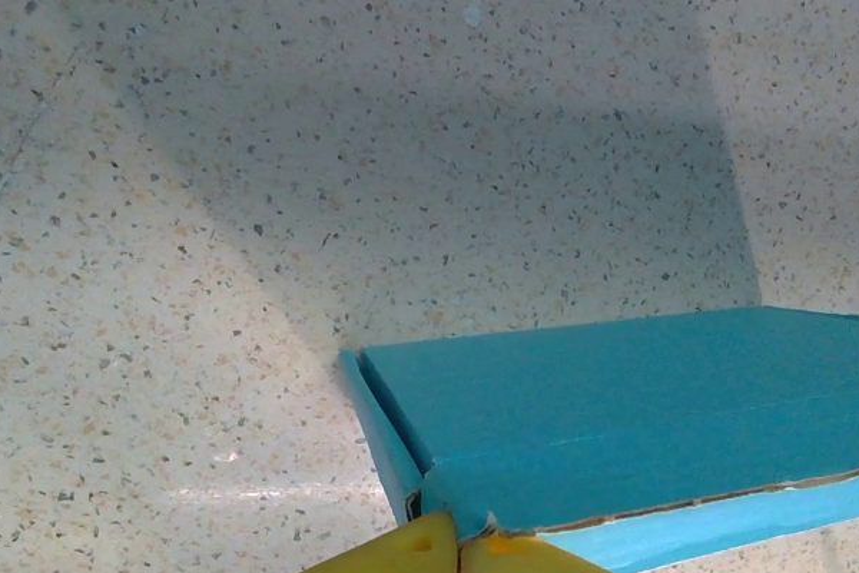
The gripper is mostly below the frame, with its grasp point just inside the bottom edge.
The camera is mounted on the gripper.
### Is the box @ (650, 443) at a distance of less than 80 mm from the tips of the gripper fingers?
Yes

